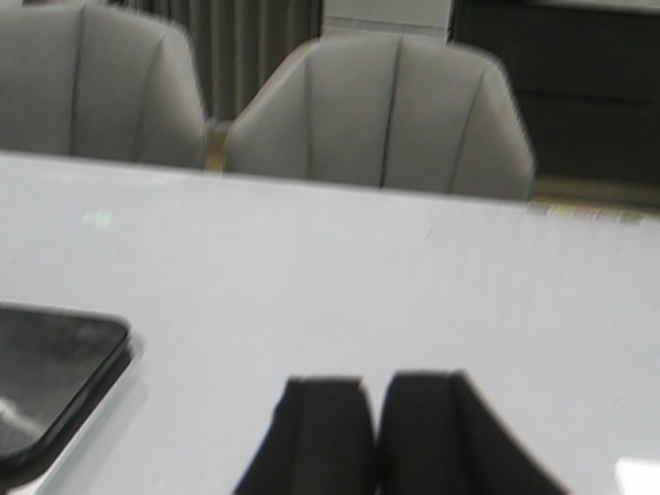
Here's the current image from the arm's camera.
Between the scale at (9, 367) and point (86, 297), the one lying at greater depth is point (86, 297).
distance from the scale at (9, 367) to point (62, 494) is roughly 83 millimetres
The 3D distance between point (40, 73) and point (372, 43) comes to 547 millimetres.
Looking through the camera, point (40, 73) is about 1182 millimetres away.
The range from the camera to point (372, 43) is 1160 millimetres.
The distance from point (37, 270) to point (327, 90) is 646 millimetres.
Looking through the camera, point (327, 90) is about 1146 millimetres away.
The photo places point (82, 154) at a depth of 1206 millimetres.
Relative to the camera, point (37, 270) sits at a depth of 617 millimetres.
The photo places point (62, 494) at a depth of 371 millimetres.
